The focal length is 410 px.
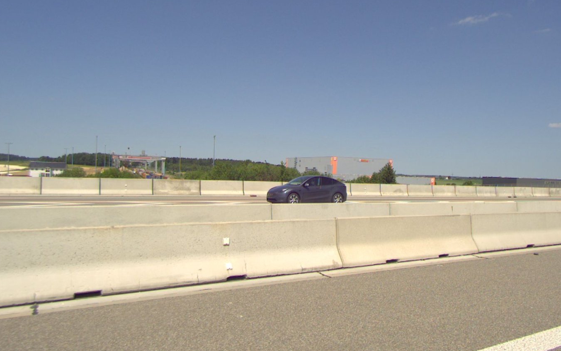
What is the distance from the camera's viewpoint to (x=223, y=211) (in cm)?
863

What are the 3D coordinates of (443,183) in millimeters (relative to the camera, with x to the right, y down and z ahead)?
(17266, 790, 43614)

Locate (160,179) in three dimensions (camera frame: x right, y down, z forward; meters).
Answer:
(-8.79, 0.26, 29.81)

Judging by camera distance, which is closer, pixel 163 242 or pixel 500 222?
pixel 163 242

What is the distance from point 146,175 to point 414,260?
25054 millimetres

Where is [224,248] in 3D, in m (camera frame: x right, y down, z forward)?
(-0.84, 1.05, 6.08)

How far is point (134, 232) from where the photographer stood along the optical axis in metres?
5.42

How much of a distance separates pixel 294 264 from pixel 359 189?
17.8 meters

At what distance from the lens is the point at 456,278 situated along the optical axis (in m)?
6.22

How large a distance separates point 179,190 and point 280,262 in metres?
25.0

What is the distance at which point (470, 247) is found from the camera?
8.80 metres

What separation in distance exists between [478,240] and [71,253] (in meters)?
8.13

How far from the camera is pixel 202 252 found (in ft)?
19.3

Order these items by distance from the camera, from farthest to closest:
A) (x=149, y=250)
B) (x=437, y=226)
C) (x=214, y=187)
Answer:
1. (x=214, y=187)
2. (x=437, y=226)
3. (x=149, y=250)

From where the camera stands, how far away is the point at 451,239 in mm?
8666

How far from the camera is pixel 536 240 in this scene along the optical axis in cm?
1018

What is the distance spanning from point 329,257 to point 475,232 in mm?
4244

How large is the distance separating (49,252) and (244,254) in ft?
8.60

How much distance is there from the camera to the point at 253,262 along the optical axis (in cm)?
622

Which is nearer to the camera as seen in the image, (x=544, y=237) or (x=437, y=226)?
(x=437, y=226)

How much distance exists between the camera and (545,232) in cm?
1052

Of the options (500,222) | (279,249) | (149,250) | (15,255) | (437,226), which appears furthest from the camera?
(500,222)

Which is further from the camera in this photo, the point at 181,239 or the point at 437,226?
the point at 437,226
